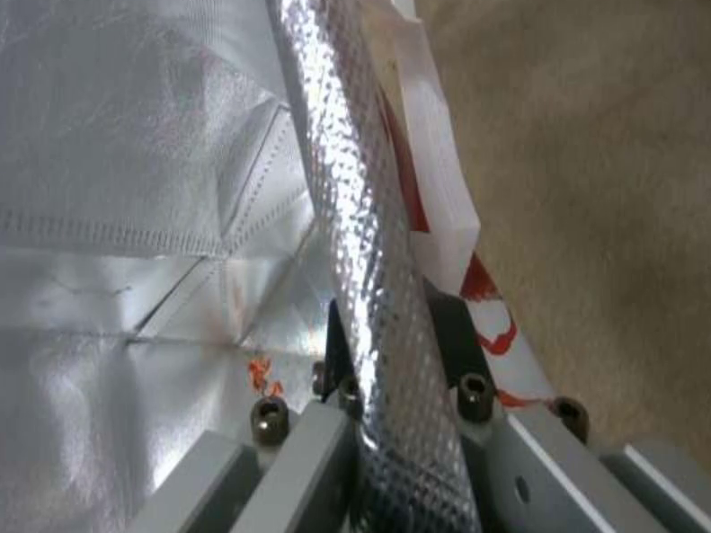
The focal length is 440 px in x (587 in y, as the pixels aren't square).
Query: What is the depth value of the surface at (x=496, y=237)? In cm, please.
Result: 74.5cm.
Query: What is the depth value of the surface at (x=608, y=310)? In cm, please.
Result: 62.5cm.
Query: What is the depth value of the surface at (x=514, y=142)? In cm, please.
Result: 84.7cm.
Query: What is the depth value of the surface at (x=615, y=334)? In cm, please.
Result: 60.6cm.
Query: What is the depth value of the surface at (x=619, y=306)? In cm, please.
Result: 62.6cm.
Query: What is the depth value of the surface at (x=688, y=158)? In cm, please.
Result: 70.3cm.
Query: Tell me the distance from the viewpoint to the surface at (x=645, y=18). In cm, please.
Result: 87.8cm.
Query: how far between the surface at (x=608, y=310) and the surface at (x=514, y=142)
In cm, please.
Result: 32.3cm.
